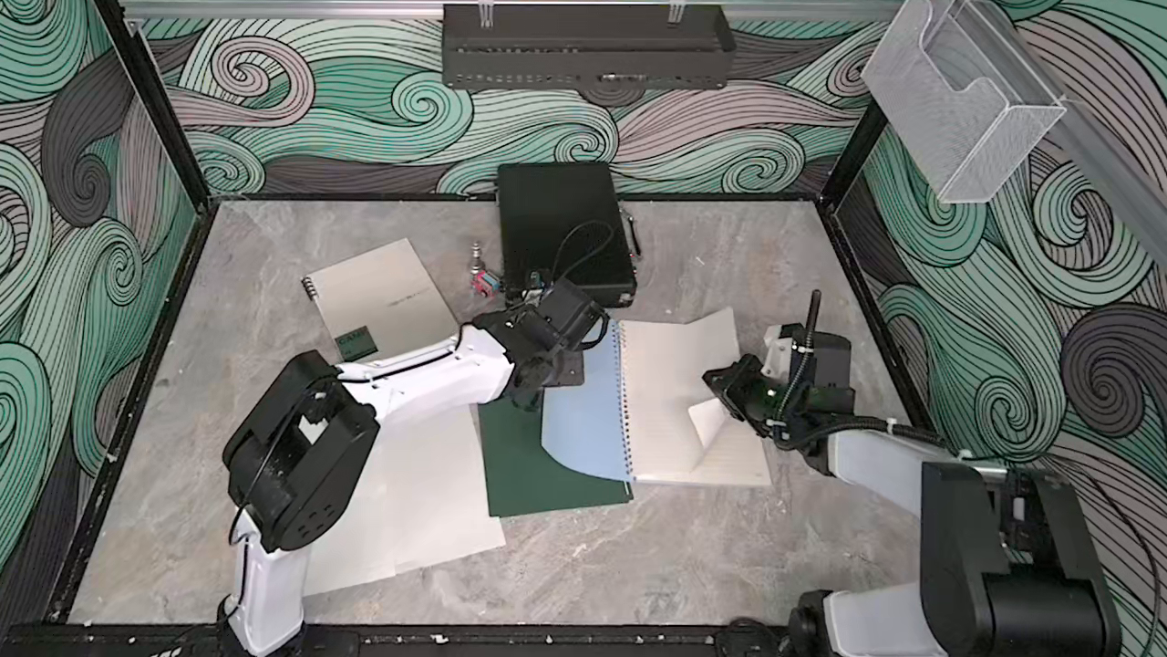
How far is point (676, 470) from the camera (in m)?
0.885
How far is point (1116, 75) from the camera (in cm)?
71.4
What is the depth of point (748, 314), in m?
1.079
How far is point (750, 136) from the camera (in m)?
1.179
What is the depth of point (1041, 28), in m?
0.811
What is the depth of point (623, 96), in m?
1.124
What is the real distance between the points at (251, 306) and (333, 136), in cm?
33.7
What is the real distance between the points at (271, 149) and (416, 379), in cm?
77.3
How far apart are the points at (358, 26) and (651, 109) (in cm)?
50.6
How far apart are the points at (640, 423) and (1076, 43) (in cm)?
69.1
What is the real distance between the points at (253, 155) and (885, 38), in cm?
105.1
